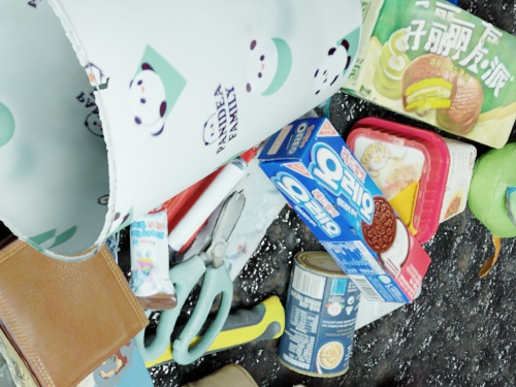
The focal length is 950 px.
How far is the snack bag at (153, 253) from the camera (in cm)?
78.2
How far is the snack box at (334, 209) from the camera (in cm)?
88.1
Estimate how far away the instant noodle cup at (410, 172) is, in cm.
97.9
